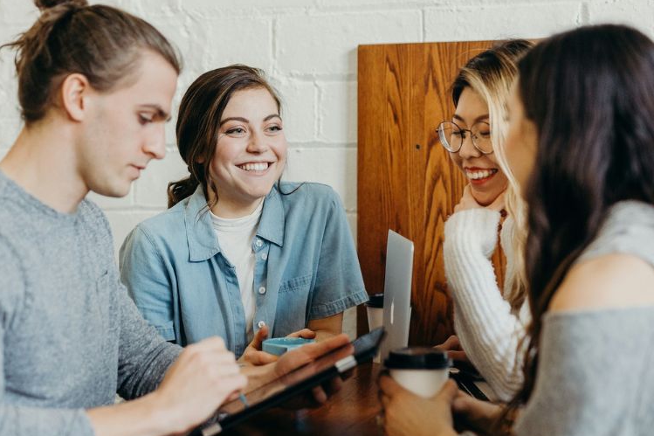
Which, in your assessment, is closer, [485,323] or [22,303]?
[22,303]

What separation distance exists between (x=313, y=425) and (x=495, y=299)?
38cm

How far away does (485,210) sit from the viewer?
139 cm

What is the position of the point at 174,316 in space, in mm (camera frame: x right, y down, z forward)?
(-327, 211, 1567)

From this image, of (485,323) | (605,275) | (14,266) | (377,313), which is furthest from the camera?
(377,313)

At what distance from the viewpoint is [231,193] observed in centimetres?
164

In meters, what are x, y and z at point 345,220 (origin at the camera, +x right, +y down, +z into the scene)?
(0.04, 0.01, 1.69)

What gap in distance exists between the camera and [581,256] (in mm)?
718

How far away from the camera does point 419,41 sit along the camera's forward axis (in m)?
1.73

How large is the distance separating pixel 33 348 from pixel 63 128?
28 cm

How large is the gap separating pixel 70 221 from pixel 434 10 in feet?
3.45

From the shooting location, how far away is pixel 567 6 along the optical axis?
1.65 metres

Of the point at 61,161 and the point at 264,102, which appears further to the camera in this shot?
the point at 264,102

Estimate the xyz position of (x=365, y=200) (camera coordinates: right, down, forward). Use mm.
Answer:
(93, -42, 1770)

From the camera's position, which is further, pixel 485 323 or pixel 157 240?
pixel 157 240

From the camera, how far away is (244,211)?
65.3 inches

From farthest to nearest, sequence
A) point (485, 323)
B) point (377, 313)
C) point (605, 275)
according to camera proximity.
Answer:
point (377, 313)
point (485, 323)
point (605, 275)

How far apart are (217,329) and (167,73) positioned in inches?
27.6

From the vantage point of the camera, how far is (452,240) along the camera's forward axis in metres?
1.32

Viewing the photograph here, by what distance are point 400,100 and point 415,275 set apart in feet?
1.38

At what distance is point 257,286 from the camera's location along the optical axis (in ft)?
5.26

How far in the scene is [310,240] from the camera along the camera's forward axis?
1.66m

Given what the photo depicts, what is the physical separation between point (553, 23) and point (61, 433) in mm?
1366
